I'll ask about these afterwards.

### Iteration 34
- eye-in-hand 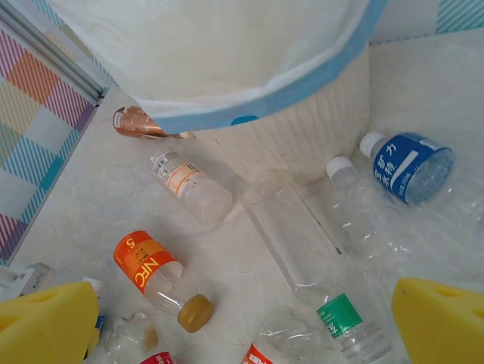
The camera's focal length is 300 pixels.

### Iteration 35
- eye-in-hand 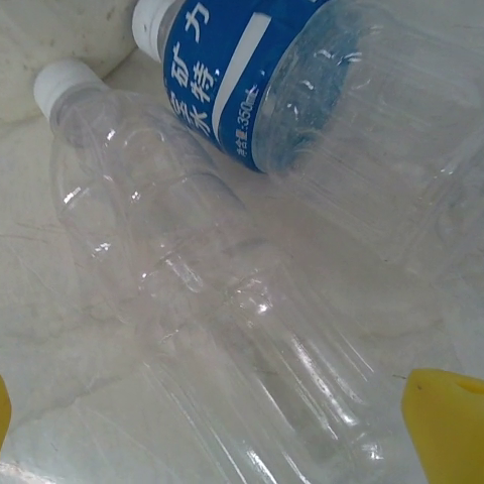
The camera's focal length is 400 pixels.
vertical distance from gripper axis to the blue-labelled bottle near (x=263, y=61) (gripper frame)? Up by 6.9 centimetres
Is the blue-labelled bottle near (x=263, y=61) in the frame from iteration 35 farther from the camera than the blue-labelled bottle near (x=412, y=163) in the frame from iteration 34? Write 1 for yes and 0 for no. 0
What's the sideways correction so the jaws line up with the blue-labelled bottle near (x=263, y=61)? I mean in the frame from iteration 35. Right by 1.8 centimetres
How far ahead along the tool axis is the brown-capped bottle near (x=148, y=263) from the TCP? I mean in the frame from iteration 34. 21.7 centimetres
